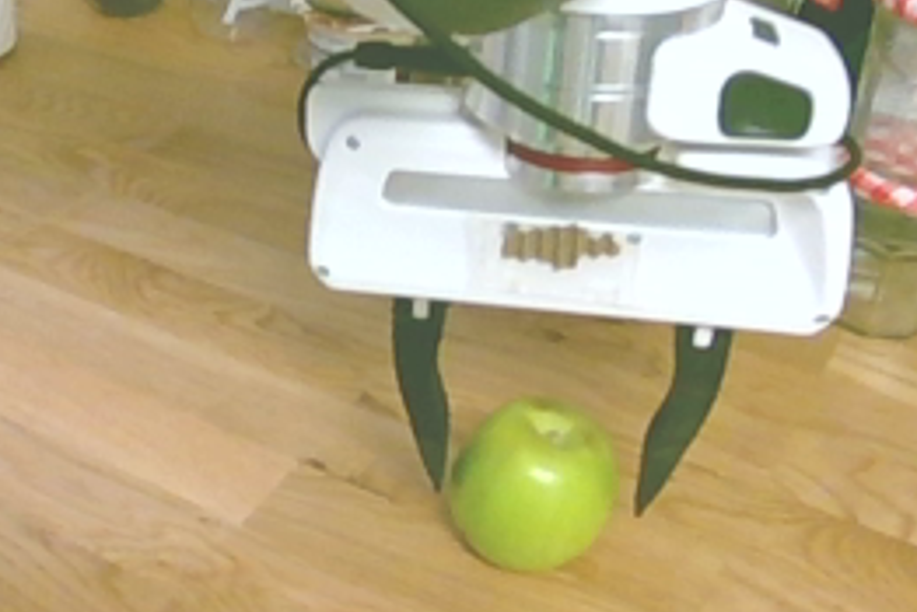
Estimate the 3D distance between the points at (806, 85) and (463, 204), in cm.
12.5
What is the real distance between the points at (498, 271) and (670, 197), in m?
0.069
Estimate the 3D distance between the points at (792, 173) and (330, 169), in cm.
16.4
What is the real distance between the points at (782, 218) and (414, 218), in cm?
13.2
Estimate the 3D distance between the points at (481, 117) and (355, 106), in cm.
4.9
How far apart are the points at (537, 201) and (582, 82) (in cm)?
6.6
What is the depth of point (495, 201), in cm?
51.1
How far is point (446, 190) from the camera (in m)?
0.513
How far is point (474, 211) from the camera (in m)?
0.513
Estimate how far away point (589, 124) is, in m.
0.457
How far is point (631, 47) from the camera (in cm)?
44.2
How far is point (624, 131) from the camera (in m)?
0.458
